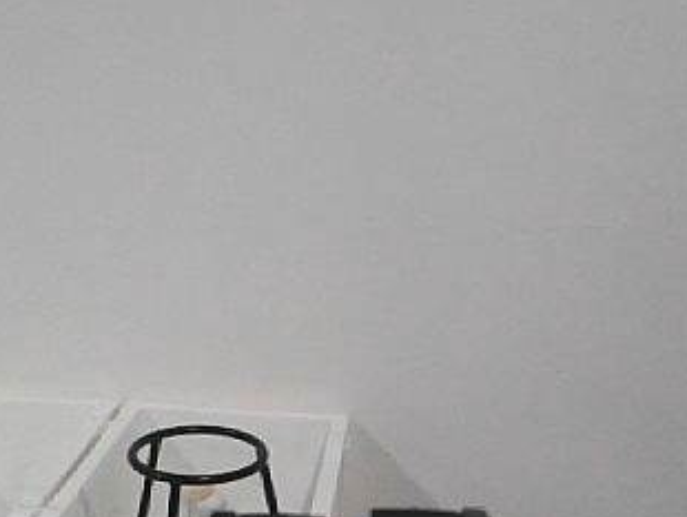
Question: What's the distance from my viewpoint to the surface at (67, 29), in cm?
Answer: 71.1

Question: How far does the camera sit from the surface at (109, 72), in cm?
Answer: 71.6

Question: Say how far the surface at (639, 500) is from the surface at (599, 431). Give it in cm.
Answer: 5.8

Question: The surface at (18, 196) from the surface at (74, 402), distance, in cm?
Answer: 14.8

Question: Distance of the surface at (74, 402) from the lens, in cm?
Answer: 75.9

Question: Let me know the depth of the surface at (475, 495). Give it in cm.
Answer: 76.1

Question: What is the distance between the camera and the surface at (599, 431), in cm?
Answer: 74.6

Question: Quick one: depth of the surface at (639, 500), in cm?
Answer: 75.4

